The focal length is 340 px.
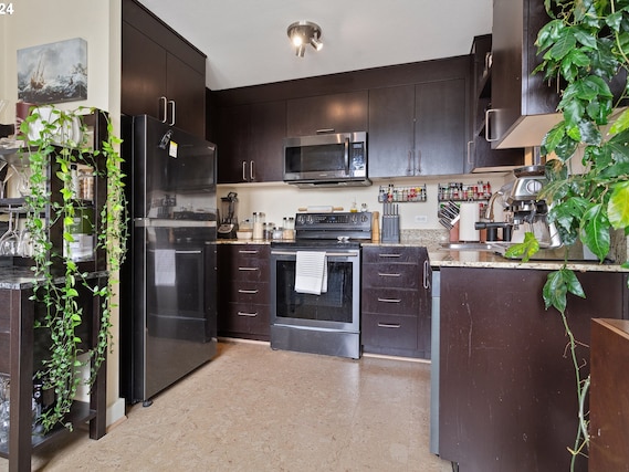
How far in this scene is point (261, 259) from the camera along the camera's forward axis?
2.92 meters

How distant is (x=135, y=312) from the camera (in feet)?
6.23

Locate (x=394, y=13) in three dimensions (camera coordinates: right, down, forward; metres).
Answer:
(0.51, -1.41, 2.12)

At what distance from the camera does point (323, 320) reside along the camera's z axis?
2.70 meters

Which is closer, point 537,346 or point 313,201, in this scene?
point 537,346

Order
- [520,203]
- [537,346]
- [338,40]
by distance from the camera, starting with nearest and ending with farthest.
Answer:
[537,346] → [520,203] → [338,40]

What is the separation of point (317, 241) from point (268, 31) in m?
1.65

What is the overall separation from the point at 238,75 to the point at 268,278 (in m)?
1.82

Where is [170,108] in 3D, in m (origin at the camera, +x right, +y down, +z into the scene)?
(-0.99, -0.88, 2.32)

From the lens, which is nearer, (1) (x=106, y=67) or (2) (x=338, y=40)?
(1) (x=106, y=67)

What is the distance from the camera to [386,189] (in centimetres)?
314

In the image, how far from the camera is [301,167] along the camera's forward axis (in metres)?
2.99

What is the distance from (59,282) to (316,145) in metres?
2.12

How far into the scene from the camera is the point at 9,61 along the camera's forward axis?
6.18 feet

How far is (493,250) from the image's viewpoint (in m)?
1.71

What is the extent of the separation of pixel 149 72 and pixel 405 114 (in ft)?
6.32

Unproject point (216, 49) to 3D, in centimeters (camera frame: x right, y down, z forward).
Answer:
(-75, -142, 255)

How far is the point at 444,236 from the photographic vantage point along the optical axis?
9.80 feet

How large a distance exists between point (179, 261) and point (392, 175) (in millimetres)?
1817

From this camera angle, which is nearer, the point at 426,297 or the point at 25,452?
the point at 25,452

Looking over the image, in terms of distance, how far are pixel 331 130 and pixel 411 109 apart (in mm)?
701

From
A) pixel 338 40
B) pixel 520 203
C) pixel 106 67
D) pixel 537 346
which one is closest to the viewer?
pixel 537 346

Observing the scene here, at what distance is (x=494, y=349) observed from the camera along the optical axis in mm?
1267
